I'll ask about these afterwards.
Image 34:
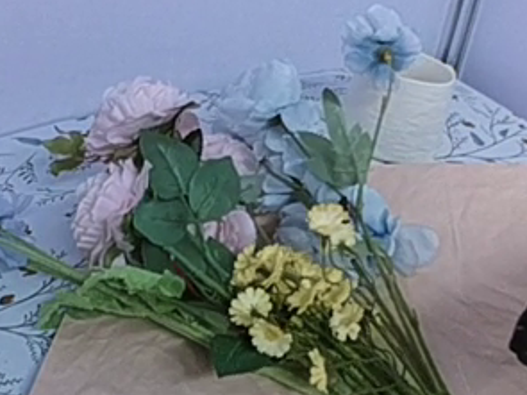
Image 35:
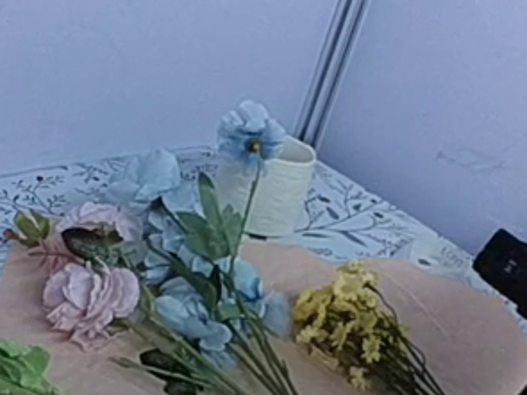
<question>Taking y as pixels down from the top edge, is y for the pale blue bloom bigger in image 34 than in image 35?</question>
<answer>no</answer>
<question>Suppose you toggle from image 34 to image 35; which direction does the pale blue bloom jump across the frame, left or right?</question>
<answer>left</answer>
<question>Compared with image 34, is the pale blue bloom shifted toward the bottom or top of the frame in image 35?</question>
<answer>bottom</answer>
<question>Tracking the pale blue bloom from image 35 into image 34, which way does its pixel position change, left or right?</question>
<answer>right</answer>
